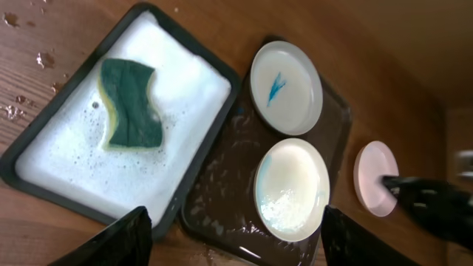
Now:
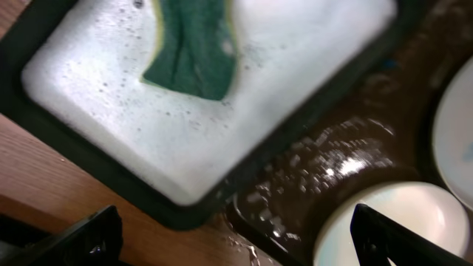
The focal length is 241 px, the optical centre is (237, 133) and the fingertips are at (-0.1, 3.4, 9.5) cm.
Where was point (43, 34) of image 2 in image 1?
[33, 135]
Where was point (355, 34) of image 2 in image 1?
[217, 99]
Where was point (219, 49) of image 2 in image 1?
[151, 119]
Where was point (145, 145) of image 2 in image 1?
[113, 192]
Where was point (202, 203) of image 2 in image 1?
[163, 220]
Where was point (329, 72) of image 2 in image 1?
[212, 120]
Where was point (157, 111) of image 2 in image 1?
[117, 167]
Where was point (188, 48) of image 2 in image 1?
[133, 122]
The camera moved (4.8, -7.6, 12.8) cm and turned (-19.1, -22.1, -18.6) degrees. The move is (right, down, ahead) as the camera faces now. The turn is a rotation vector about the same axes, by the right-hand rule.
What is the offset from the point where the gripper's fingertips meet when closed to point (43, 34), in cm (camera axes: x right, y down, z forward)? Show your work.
Match in image 1: (33, 135)
Lens distortion: small
Corrected for the turn = (33, 135) rotated by (19.1, 22.1, 18.6) degrees = (167, 15)
Shift in x = 167 − 43 = 124 px
Pixels from centre = 167 − 237 = -70 px
Depth = (focal length × move right − pixels from centre × move ahead) / shift = (241 × 4.8 − (-70) × 12.8) / 124 = (1156.8 − (-896)) / 124 = 2052.8 / 124 = 16.6 cm
Right of the camera ≈ -13.6 cm
Down from the camera ≈ -7.0 cm
From the fingertips = (right, down, depth) − fingertips = (-13.6, -7.0, 16.6) − (-0.1, 3.4, 9.5) = (-13.5, -10.4, 7.1) cm
If I closed now, would that point be between the fingertips? no
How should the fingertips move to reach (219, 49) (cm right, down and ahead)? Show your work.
Match in image 1: (151, 119)
Lens distortion: small
Corrected for the turn = (151, 119) rotated by (19.1, 22.1, 18.6) degrees = (266, 24)
Shift in x = 266 − 219 = 47 px
Pixels from centre = 266 − 237 = 29 px
Depth = (focal length × move right − pixels from centre × move ahead) / shift = (241 × 4.8 − 29 × 12.8) / 47 = (1156.8 − 371.2) / 47 = 785.6 / 47 = 16.7 cm
Right of the camera = (x − centre x) × depth / focal length = (219 − 237) × 16.7 / 241 = -1.2 cm
Down from the camera = (y − centre y) × depth / focal length = (49 − 133) × 16.7 / 241 = -5.8 cm
From the fingertips = (right, down, depth) − fingertips = (-1.2, -5.8, 16.7) − (-0.1, 3.4, 9.5) = (-1.1, -9.2, 7.2) cm
If I closed now, would that point be between the fingertips? no
